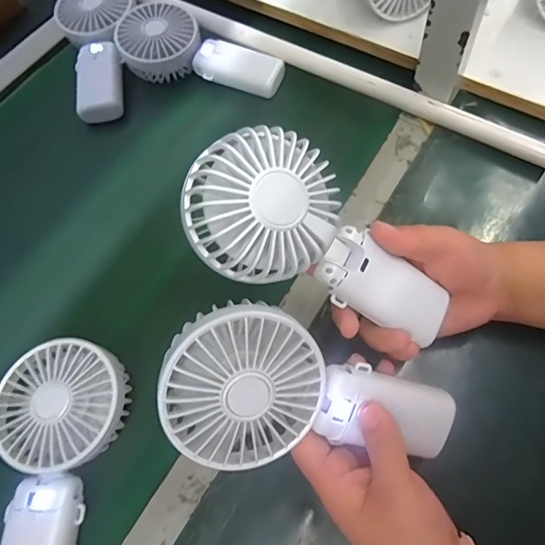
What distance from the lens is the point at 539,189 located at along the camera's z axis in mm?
385

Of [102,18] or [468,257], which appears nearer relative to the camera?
[468,257]

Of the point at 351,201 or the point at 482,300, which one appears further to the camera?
the point at 351,201

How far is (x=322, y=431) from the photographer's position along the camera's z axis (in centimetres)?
27.4

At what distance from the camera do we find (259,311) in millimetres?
240

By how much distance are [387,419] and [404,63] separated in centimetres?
36.5

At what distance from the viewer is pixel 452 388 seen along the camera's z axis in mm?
339

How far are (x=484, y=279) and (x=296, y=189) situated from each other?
14.8cm

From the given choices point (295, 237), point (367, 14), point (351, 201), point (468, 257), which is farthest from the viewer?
point (367, 14)

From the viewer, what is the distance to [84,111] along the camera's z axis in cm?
47.2

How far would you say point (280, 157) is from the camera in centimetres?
24.1

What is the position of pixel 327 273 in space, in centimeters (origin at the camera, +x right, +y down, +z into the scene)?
(3.4, 0.0, 26.7)

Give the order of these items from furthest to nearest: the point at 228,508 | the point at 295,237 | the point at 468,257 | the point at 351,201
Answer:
the point at 351,201 > the point at 228,508 > the point at 468,257 > the point at 295,237

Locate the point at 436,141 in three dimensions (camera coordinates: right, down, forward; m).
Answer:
(0.160, -0.128, 0.416)

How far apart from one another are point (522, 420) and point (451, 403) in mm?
83

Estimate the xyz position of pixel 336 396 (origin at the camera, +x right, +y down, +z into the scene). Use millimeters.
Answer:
(39, 73, 269)

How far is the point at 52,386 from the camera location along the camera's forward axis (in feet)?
1.120

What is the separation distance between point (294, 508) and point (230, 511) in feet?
0.143

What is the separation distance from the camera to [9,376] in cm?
34.9

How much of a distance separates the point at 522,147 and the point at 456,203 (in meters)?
0.081

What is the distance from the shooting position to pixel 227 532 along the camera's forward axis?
0.317m

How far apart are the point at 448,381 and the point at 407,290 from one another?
10.2 cm

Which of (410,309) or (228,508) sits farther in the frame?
(228,508)
